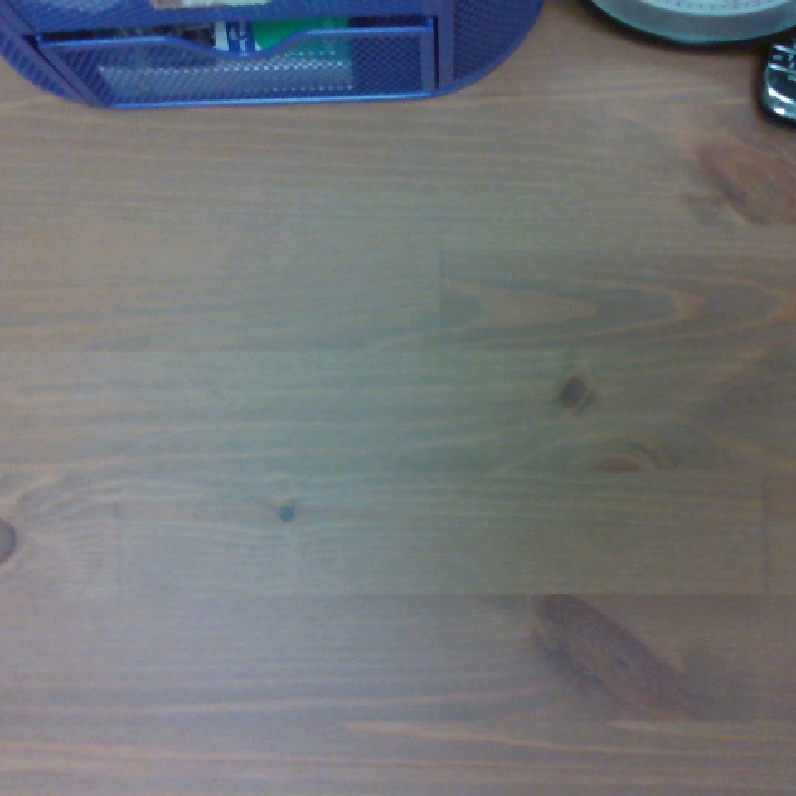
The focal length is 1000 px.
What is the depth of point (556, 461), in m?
0.38
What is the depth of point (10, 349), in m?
0.39
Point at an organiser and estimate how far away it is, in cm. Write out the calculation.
Pixel: (110, 53)
Edge pixels: (2, 53), (509, 53)
Apparent size = 509 − 2 = 507 px
Physical size ≈ 18.8 cm
Depth = focal length × physical size / apparent size = 1000 × 18.8 / 507 = 37.1 cm
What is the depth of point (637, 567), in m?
0.38
